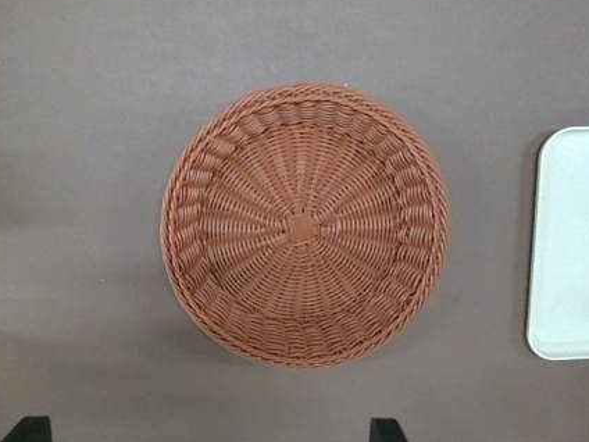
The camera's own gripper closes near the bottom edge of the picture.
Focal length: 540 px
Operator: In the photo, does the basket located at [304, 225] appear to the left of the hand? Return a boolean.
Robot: False
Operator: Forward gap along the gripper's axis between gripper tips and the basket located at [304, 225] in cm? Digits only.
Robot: 43.1
